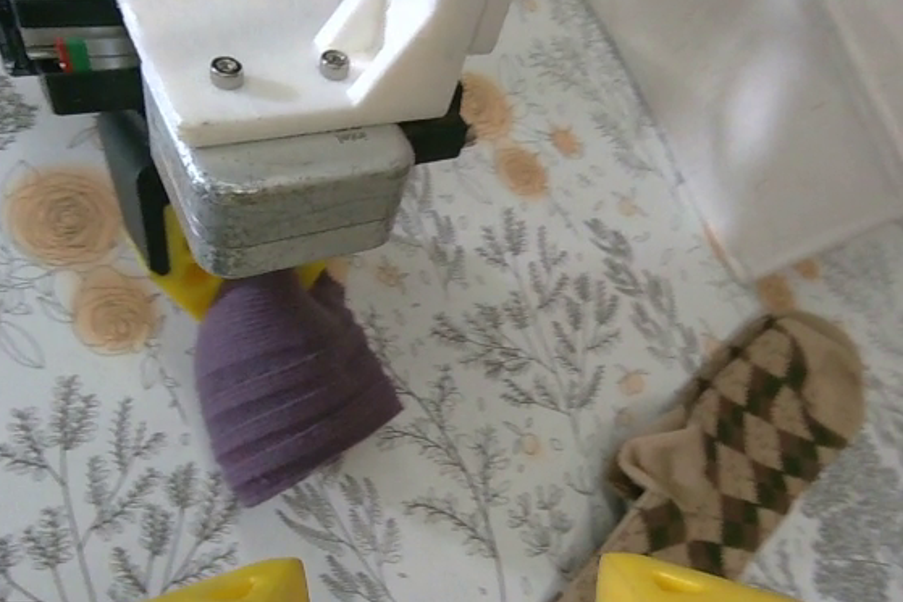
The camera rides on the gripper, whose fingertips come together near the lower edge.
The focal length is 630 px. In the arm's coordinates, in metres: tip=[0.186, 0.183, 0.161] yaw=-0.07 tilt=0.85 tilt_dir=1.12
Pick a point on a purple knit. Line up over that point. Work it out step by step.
Purple knit: pixel (296, 388)
Spot straight below the gripper: (287, 579)
Error right in the image ≈ -0.010 m
Error up in the image ≈ 0.054 m
Image right, in the arm's axes = (cos(yaw), sin(yaw)) = (cos(-0.07), sin(-0.07)) = (0.998, -0.070)
Image up, in the arm's axes = (-sin(yaw), cos(yaw)) = (0.070, 0.998)
Move = error right × image right + error up × image up = -0.010 × (0.998, -0.070) + 0.054 × (0.070, 0.998) = (-0.006, 0.055) m
Target = tip + move = (0.186, 0.183) + (-0.006, 0.055) = (0.180, 0.238) m
Distance to move = √((-0.006)² + 0.055²) = 0.055 m
Already lined up (within 0.02 m)? 0.055 ≥ 0.02, so no
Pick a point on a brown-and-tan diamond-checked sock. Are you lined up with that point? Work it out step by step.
Brown-and-tan diamond-checked sock: pixel (772, 407)
Spot straight below the gripper: (287, 579)
Error right in the image ≈ 0.242 m
Error up in the image ≈ 0.079 m
Image right, in the arm's axes = (cos(yaw), sin(yaw)) = (cos(-0.07), sin(-0.07)) = (0.998, -0.070)
Image up, in the arm's axes = (-sin(yaw), cos(yaw)) = (0.070, 0.998)
Move = error right × image right + error up × image up = 0.242 × (0.998, -0.070) + 0.079 × (0.070, 0.998) = (0.247, 0.062) m
Target = tip + move = (0.186, 0.183) + (0.247, 0.062) = (0.433, 0.245) m
Distance to move = √(0.247² + 0.062²) = 0.255 m
Lined up (within 0.02 m)? 0.255 ≥ 0.02, so no
